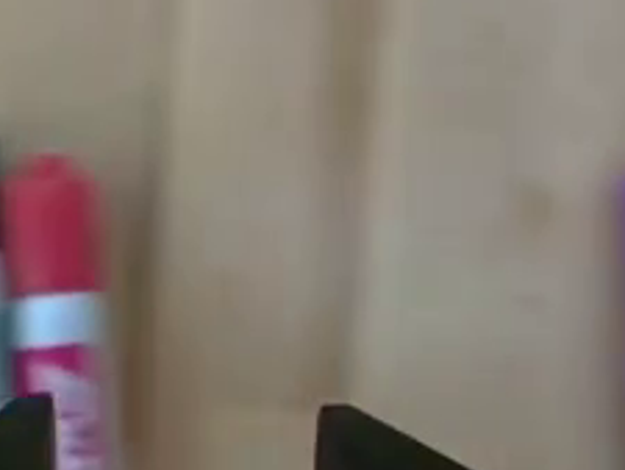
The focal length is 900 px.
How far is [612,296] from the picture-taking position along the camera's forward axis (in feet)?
0.663

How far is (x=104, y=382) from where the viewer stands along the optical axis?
0.187 metres

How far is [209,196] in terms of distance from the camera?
193mm

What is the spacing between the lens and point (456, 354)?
0.198m

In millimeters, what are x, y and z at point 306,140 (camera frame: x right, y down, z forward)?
(-2, -20, 197)

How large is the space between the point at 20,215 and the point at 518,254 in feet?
0.339

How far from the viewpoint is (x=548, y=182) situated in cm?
20.2

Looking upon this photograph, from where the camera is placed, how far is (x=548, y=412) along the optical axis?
0.199 metres

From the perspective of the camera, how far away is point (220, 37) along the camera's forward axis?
0.643ft

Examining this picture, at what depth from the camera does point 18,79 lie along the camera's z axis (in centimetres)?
19.0

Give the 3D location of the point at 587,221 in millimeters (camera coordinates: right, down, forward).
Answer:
(55, -2, 203)

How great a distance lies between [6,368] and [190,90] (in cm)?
7.1

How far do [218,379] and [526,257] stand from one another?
0.069 metres

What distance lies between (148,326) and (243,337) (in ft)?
0.066

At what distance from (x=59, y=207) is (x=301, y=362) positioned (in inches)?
2.39

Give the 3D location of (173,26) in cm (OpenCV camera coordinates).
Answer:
(-3.1, -4.5, 19.5)

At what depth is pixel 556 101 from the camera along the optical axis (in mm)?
204

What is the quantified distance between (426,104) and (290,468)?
8.2 cm
